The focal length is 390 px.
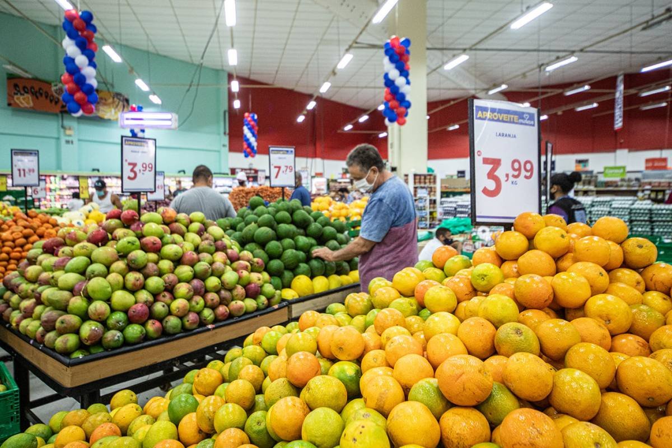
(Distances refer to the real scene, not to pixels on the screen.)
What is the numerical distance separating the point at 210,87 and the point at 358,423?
18.6 m

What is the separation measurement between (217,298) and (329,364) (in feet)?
4.70

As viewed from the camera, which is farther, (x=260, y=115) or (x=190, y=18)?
(x=260, y=115)

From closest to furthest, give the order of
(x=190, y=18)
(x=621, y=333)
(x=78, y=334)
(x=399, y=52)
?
(x=621, y=333), (x=78, y=334), (x=399, y=52), (x=190, y=18)

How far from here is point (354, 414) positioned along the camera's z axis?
102 cm

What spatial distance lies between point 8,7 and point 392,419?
1594cm

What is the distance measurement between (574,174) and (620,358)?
17.1 feet

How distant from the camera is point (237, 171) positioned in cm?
1780

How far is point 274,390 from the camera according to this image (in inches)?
47.8

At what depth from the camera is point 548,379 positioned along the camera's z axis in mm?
956

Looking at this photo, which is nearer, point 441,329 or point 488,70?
point 441,329

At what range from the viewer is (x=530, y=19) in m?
8.45

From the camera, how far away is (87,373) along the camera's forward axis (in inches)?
79.1

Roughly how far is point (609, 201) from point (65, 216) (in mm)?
12264

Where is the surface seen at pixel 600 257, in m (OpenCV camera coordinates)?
(0.94, 0.12, 1.39)

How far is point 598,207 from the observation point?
1014cm

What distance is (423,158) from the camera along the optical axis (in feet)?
34.2

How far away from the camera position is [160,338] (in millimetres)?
2281

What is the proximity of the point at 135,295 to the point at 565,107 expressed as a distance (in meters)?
19.9

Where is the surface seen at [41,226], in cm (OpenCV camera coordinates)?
(-351, 3, 464)

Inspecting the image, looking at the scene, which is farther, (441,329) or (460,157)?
(460,157)

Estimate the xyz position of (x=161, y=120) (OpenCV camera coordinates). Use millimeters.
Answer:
(-5134, -3048, 11422)

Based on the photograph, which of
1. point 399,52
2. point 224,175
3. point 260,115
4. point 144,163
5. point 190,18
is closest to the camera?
point 144,163
